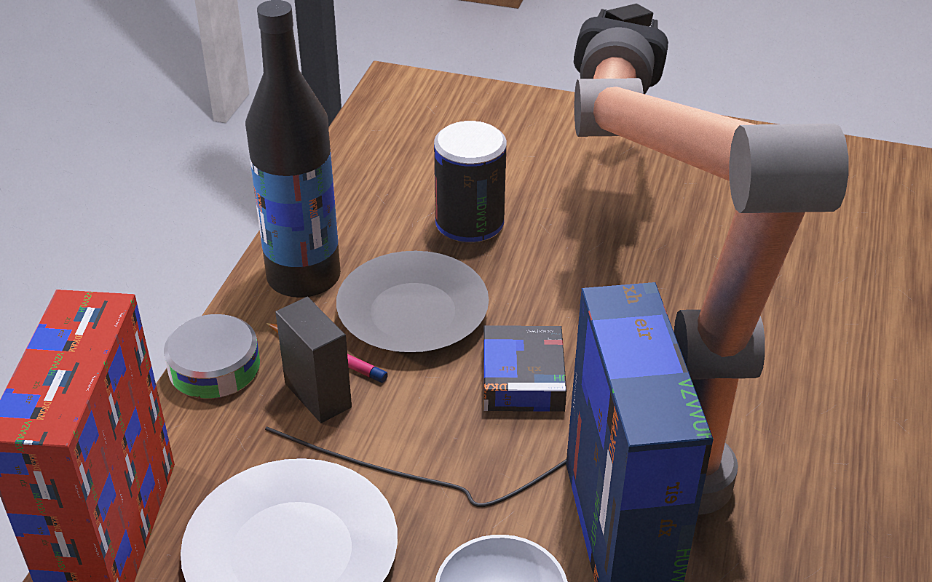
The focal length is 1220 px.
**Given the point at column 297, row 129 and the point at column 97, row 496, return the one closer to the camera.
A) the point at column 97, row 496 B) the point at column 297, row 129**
A

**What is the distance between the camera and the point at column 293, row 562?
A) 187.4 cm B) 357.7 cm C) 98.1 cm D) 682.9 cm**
C

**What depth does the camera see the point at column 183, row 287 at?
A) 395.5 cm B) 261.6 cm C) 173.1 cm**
B

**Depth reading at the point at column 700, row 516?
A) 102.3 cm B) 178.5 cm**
A

